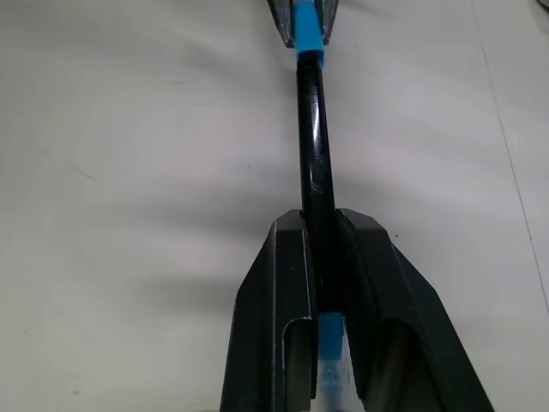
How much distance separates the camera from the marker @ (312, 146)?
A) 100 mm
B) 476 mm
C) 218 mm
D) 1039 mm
A) 100 mm
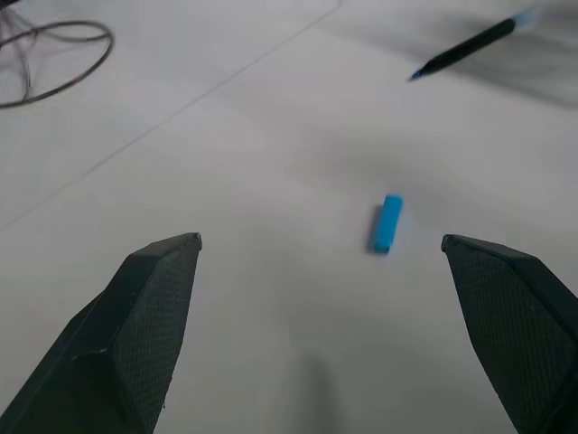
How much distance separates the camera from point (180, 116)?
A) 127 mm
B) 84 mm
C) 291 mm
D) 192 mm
C) 291 mm
